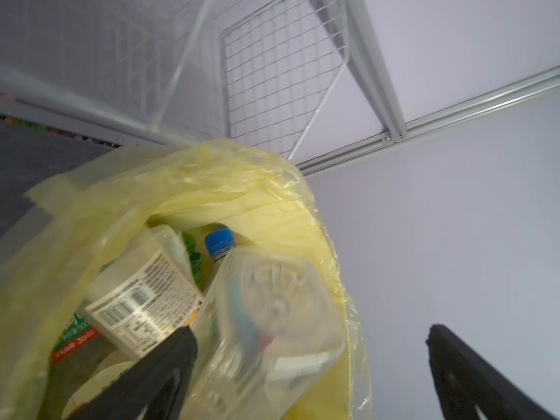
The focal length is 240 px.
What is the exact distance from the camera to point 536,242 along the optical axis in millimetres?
399

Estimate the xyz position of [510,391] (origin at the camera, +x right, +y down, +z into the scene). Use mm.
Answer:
(61, 45, 56)

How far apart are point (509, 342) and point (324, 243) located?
48.5 cm

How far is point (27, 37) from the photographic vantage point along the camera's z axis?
26.9 cm

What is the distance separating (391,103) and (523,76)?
24.7 cm

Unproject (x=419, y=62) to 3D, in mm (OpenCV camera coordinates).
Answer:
(217, -215, 342)

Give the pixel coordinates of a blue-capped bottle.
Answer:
(219, 241)

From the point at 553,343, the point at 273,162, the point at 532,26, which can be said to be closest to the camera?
the point at 273,162

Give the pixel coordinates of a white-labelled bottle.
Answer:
(144,302)

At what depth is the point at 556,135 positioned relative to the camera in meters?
0.380

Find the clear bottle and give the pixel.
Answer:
(268,309)

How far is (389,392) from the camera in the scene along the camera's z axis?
545 mm

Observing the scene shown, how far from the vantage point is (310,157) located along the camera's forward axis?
64.7 centimetres

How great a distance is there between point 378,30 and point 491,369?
349 mm

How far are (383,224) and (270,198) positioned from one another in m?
0.420

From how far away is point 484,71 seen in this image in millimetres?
366

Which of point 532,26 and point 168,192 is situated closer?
point 168,192

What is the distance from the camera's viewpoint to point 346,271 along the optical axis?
0.597m

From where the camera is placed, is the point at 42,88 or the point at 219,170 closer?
the point at 219,170

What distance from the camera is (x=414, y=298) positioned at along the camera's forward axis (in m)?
0.515
